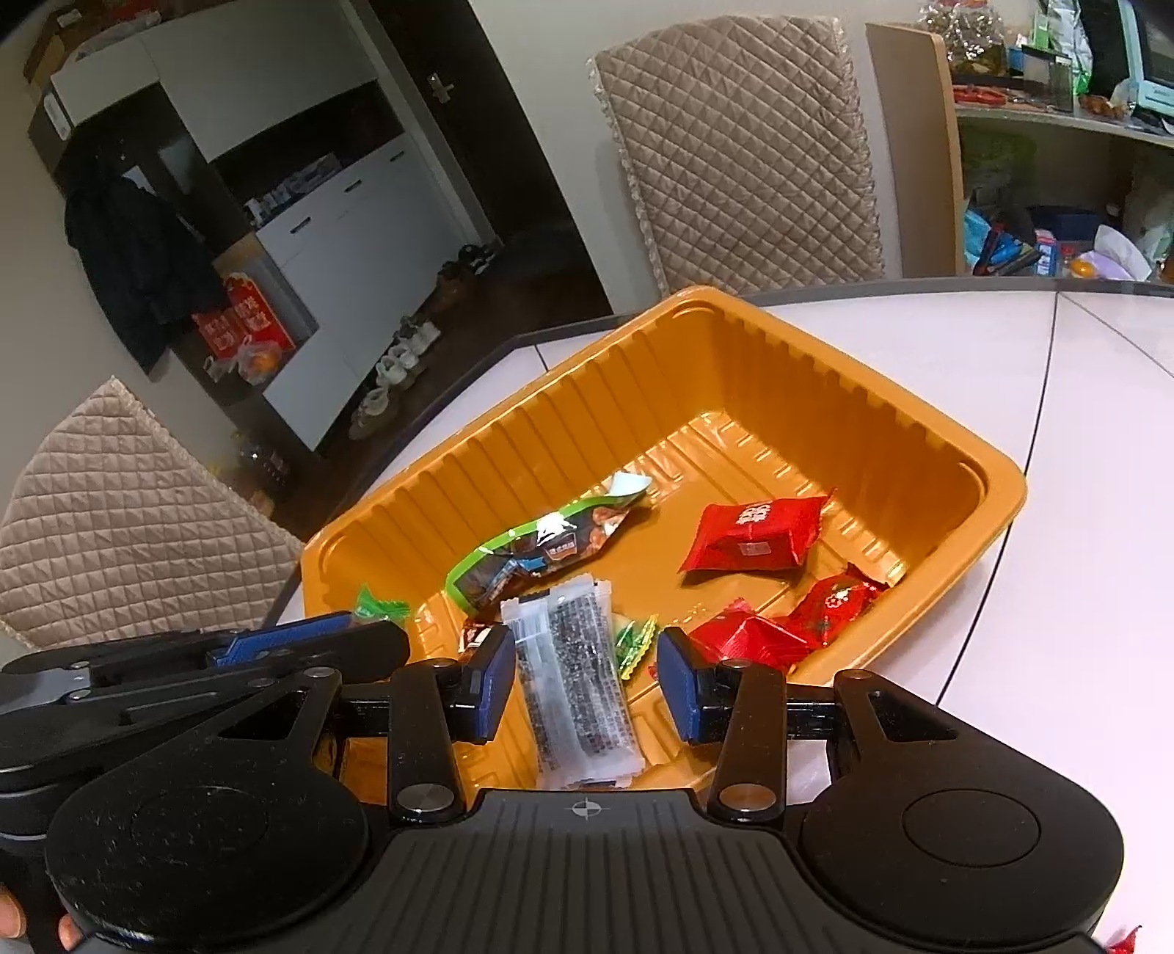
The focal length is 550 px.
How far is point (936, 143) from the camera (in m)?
0.550
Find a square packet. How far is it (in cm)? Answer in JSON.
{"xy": [756, 544], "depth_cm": 22.3}
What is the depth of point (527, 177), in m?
2.501
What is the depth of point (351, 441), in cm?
205.1
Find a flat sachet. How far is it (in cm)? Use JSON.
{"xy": [579, 698], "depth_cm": 20.6}
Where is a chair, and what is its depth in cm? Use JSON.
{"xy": [741, 147], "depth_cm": 74.7}
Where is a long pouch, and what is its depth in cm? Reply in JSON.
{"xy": [542, 547], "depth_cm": 26.6}
